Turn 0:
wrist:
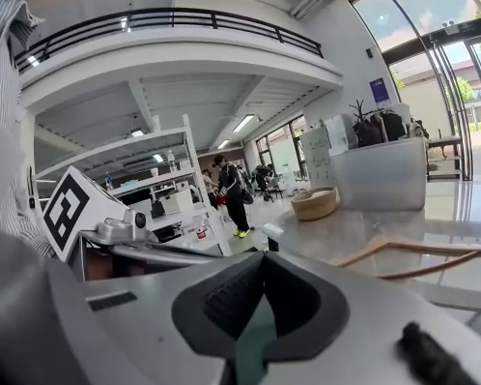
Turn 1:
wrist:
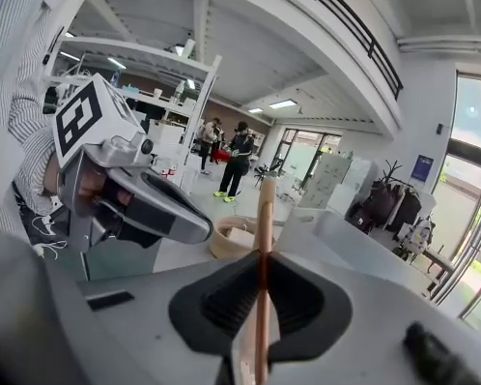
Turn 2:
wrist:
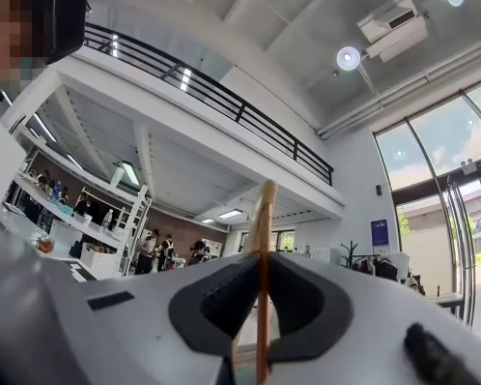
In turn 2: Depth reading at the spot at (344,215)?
~2.67 metres

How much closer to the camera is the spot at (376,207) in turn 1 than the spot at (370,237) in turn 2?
0.39 metres

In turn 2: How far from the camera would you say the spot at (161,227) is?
~5.41 metres

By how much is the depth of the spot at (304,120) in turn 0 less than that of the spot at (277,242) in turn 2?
0.78 metres

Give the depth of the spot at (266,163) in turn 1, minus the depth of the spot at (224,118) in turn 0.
1.19 metres

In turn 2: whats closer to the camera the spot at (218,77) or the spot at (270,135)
The spot at (270,135)

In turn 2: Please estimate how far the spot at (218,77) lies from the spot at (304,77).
~2.45 metres

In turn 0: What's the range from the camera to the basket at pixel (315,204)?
~0.52 metres

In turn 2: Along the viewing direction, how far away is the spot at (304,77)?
~3.10 metres

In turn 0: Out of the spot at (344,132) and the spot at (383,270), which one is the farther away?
The spot at (344,132)

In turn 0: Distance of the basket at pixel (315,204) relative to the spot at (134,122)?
~3.72 metres

